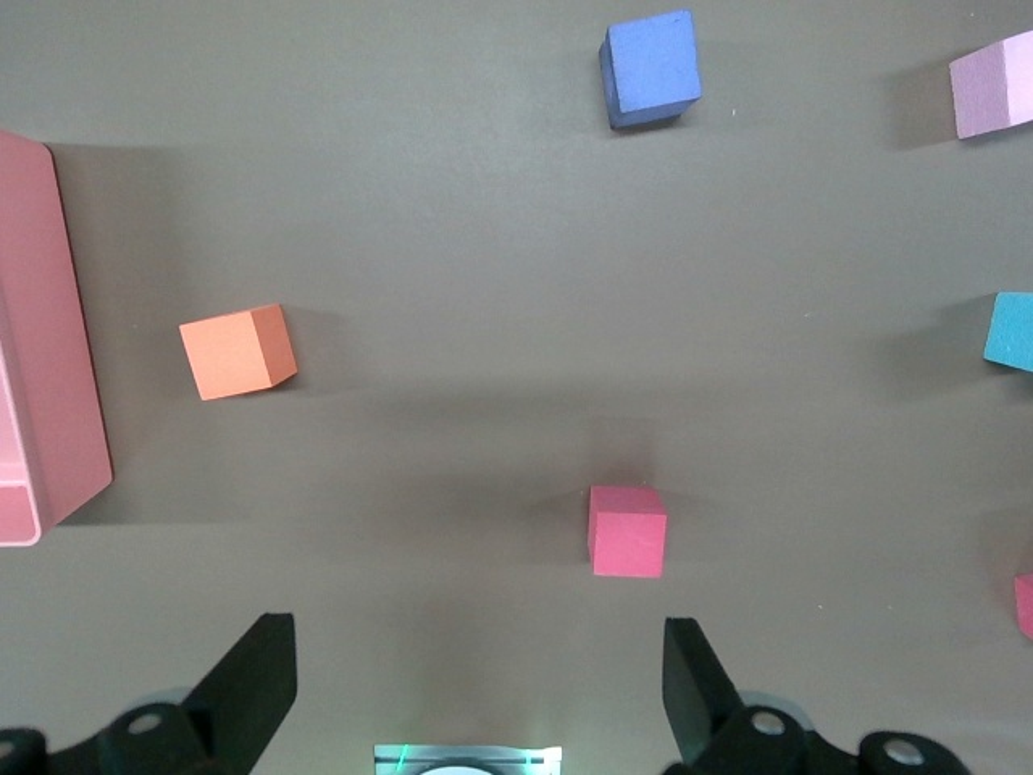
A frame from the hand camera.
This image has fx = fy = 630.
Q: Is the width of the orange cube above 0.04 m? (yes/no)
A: Yes.
